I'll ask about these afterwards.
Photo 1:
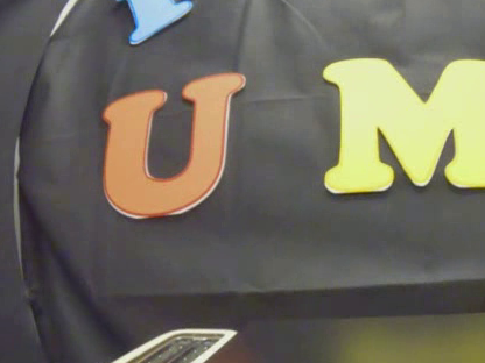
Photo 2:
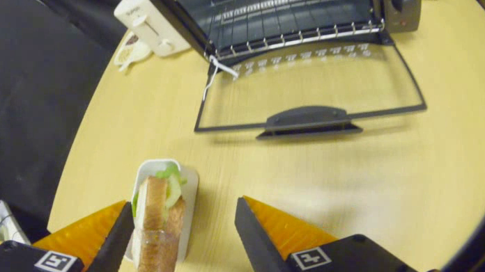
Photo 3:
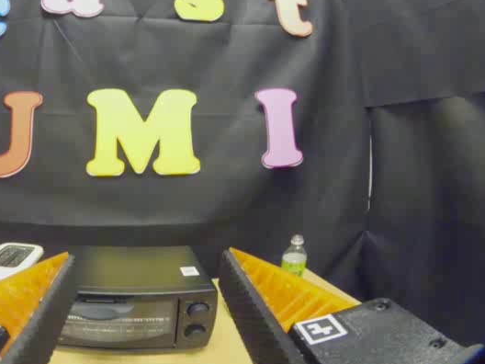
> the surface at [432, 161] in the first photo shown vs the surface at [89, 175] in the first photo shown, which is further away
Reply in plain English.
For the surface at [432, 161] in the first photo shown versus the surface at [89, 175] in the first photo shown, the deeper object is the surface at [89, 175] in the first photo shown.
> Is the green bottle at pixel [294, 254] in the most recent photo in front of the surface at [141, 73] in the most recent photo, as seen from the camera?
yes
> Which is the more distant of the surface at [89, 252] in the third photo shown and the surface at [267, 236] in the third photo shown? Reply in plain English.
Between the surface at [89, 252] in the third photo shown and the surface at [267, 236] in the third photo shown, the greater distance from the camera belongs to the surface at [267, 236] in the third photo shown.
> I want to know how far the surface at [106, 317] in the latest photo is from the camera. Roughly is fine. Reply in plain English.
The surface at [106, 317] in the latest photo sits 42 centimeters from the camera.
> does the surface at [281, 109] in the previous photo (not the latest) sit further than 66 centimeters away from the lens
no
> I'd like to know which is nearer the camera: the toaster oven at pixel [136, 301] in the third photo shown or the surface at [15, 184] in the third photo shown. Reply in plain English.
Of the toaster oven at pixel [136, 301] in the third photo shown and the surface at [15, 184] in the third photo shown, nearest the camera position is the toaster oven at pixel [136, 301] in the third photo shown.
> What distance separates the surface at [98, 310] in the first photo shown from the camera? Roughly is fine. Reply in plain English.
The surface at [98, 310] in the first photo shown is at a depth of 73 centimeters.
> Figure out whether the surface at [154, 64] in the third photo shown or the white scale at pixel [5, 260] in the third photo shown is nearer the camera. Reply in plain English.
Out of the white scale at pixel [5, 260] in the third photo shown and the surface at [154, 64] in the third photo shown, closest to the camera is the white scale at pixel [5, 260] in the third photo shown.
